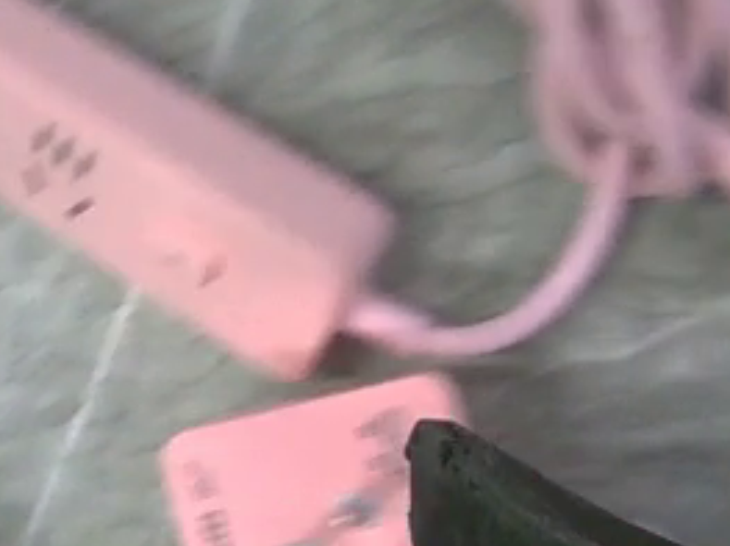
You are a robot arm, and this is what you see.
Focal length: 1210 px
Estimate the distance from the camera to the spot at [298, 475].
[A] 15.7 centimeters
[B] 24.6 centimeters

B

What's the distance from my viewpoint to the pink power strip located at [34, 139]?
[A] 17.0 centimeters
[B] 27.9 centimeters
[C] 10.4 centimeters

B

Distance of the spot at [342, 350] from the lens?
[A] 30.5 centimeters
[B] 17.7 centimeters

A

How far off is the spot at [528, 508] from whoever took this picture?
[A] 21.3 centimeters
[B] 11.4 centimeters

B

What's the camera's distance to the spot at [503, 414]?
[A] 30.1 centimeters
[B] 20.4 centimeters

A

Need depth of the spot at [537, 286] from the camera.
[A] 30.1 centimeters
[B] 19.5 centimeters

A

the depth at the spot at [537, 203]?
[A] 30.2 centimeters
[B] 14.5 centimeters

A

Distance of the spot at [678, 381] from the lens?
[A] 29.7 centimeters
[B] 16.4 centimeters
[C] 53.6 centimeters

A

